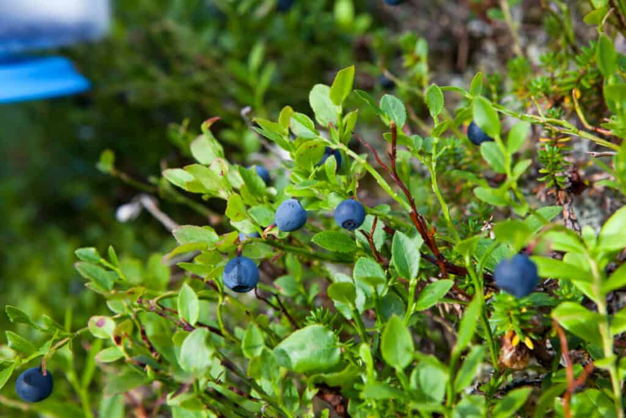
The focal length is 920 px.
**Question:** Can you tell how far the blueberry at pixel [516, 276] is from the camera?
**Answer:** Its depth is about 6.7 in.

**Question:** Work out how far the green leaf at pixel [309, 349] is from the camera's viewpoint.
**Answer:** Roughly 7.5 in.

